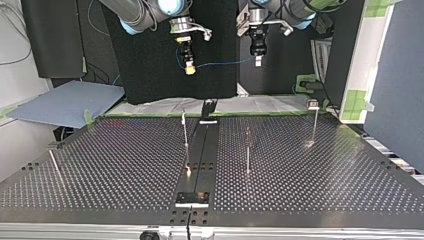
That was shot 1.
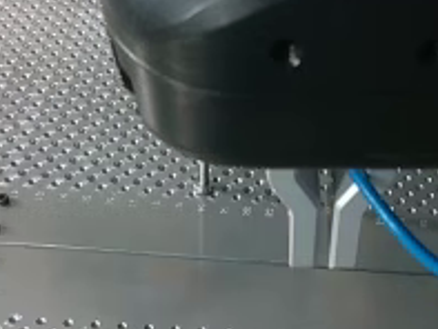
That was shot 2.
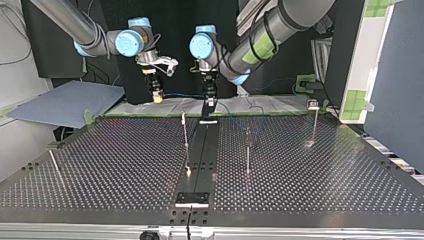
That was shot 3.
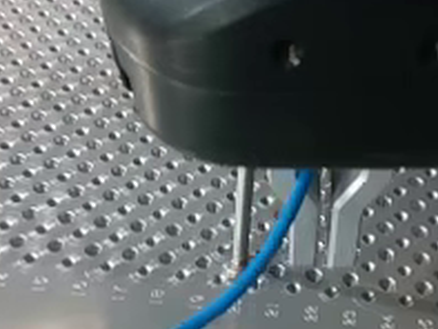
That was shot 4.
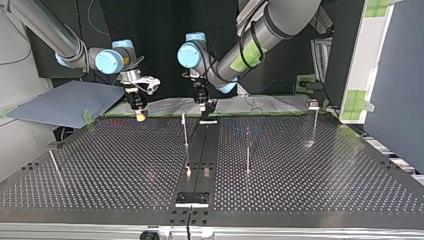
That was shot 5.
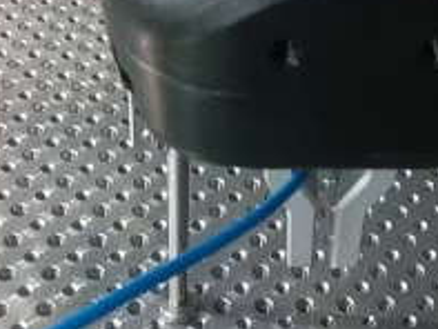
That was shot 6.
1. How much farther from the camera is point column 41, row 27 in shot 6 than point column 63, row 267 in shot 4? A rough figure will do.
4 inches
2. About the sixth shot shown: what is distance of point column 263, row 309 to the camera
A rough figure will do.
13 inches
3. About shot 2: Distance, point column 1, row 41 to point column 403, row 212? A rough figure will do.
18 inches
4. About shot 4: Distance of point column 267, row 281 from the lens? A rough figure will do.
14 inches
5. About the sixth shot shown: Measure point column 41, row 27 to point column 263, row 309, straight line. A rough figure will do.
10 inches
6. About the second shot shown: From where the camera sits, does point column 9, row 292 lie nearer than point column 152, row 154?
Yes
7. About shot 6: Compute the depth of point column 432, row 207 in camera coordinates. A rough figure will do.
14 inches
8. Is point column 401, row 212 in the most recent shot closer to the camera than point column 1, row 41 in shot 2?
Yes
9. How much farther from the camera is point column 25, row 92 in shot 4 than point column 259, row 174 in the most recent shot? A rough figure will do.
3 inches
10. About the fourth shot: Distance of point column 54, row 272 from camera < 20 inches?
Yes
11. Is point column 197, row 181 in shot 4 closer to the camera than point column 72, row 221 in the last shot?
No
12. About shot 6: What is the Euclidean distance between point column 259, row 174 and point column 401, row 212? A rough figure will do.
3 inches
